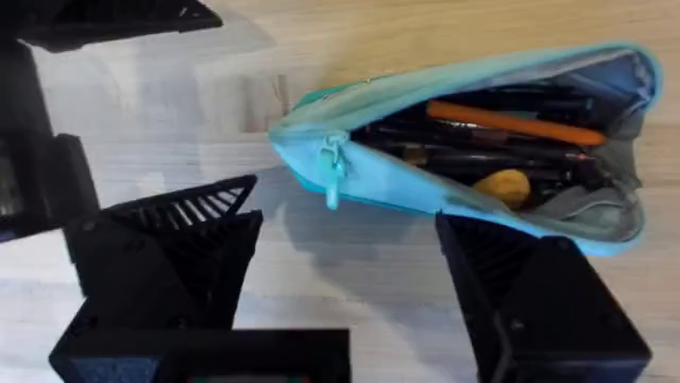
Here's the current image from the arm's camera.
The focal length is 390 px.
### Which one's nearer, the point at (447, 294) or the point at (461, 116)? Tell me briefly.
The point at (461, 116) is nearer.

### Please compare the point at (103, 94) and the bag seen at (466, 149) and say which is nearer to the camera. Tell me briefly.
That's the bag seen at (466, 149).

### Give an estimate of the distance between the point at (461, 116) and the bag seen at (466, 149). Use inches. Tell me briefly.
I'd say 0.9 inches.

### Estimate depth: the point at (12, 288). Use inches. Tell me briefly.
Roughly 15.3 inches from the viewpoint.

### What's the as-the-crow-flies distance from the point at (289, 99) to the point at (184, 205) (inches)? Tell me briefly.
It's about 5.2 inches.

### Could you work out the distance between the point at (447, 294) and the point at (103, 94) (inches)? Tell me briefly.
roughly 13.5 inches

### I wonder if the point at (575, 117) is further away from the camera than the point at (289, 99).
No.

### Quick one: depth of the point at (184, 205) (inches)? Tell me briefly.
It's roughly 8.9 inches from the lens.

